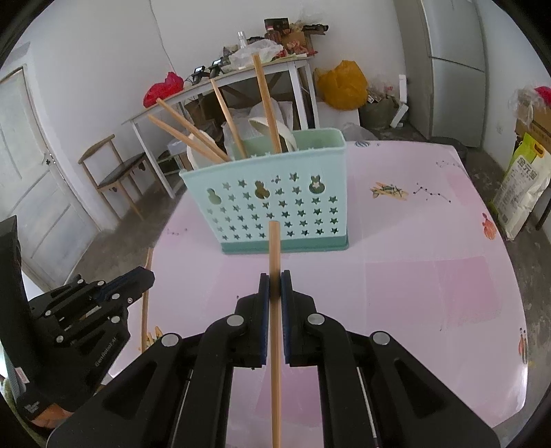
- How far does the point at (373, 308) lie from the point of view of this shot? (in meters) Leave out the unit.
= 0.20
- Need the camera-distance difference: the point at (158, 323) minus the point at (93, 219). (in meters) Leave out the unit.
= -1.17
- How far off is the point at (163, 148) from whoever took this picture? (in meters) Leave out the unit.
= 1.94
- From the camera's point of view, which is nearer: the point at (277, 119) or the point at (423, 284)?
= point at (423, 284)
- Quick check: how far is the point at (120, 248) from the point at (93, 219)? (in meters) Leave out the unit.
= 0.61
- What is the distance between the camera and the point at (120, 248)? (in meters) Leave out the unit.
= 1.24
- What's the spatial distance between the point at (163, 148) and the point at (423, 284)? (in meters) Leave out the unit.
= 2.39
